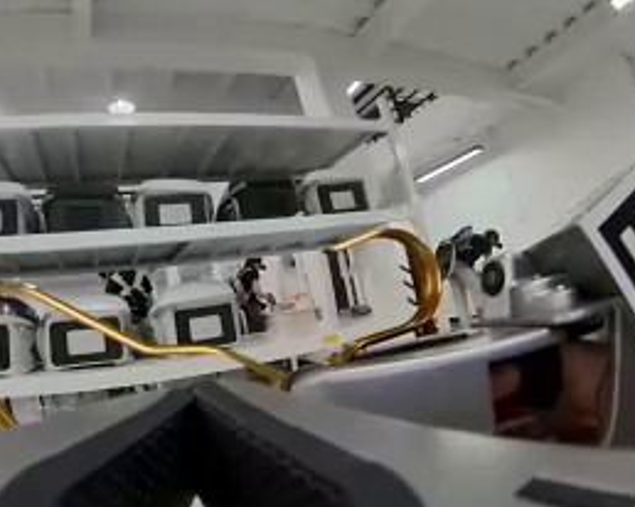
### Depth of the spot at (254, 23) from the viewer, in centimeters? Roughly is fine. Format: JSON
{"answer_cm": 209}

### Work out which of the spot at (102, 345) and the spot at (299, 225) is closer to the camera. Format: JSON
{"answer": "spot at (102, 345)"}

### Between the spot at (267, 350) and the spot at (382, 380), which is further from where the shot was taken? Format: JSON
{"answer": "spot at (267, 350)"}

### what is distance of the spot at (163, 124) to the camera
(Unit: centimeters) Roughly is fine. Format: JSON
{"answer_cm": 116}

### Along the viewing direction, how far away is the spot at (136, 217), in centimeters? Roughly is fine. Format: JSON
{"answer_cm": 118}

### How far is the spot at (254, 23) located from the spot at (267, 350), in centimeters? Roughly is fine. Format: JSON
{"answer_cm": 200}

